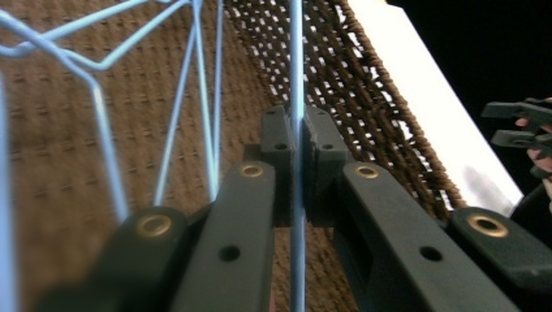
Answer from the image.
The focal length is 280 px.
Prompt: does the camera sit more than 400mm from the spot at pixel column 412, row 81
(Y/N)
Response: Y

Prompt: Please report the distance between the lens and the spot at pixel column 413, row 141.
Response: 190mm or so.

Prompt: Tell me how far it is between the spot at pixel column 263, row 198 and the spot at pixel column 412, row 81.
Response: 550mm or so.

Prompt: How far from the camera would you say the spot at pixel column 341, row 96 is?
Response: 225mm from the camera.

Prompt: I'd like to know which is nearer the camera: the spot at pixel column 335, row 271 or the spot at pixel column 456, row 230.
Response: It's the spot at pixel column 456, row 230.

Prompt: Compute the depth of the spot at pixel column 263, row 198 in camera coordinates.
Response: Roughly 69mm from the viewpoint.

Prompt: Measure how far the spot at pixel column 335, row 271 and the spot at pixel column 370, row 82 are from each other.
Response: Estimated: 160mm.

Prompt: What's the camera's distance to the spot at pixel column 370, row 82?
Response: That's 204mm.

